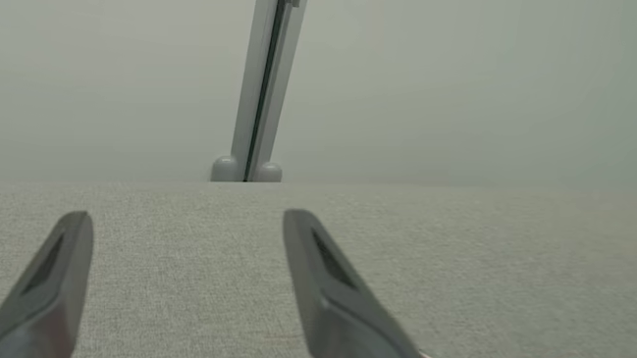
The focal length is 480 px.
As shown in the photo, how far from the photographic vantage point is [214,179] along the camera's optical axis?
2.471 feet

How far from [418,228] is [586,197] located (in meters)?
0.27

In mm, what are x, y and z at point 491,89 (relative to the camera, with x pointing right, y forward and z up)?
(264, 837, 140)

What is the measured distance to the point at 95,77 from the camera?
60.8cm

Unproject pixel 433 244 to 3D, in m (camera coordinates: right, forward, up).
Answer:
(0.082, 0.382, -0.049)

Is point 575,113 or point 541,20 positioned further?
point 575,113

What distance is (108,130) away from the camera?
650mm

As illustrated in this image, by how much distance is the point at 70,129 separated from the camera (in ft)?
2.06

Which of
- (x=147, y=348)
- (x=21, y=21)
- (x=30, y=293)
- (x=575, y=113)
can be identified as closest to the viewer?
(x=30, y=293)

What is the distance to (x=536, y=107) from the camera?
0.89 m

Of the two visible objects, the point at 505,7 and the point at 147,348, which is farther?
the point at 505,7

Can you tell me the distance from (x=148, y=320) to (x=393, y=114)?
618 mm

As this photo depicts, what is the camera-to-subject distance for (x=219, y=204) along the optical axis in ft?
1.22

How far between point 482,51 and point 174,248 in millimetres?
641

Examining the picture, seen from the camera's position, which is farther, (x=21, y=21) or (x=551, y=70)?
(x=551, y=70)

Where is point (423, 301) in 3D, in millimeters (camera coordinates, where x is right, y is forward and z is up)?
(62, 312, -75)

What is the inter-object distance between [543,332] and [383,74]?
0.51 m

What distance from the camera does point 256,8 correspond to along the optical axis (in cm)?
65.2

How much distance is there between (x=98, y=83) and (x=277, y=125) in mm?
269

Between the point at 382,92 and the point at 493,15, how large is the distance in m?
0.19

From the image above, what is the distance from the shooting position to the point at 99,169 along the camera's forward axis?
2.199 ft

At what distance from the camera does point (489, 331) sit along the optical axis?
0.991 feet

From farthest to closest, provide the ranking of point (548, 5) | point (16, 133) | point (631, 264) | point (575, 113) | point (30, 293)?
point (575, 113) > point (548, 5) > point (16, 133) > point (631, 264) > point (30, 293)
